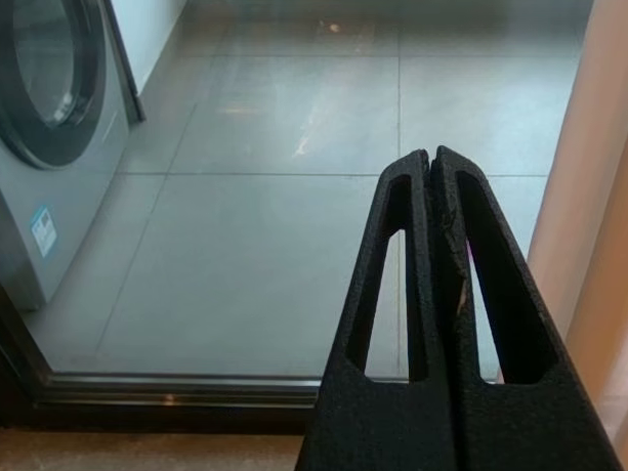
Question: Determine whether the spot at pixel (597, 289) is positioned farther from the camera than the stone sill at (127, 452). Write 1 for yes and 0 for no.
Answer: 0

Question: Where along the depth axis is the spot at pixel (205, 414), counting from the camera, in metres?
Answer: 1.133 m

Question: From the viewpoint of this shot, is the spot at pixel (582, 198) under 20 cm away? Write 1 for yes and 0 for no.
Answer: 0

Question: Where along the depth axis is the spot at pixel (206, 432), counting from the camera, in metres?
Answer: 1.144 m

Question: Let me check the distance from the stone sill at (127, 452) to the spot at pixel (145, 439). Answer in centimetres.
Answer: 3.3 cm

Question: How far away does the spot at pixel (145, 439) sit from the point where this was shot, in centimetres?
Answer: 114.9 cm

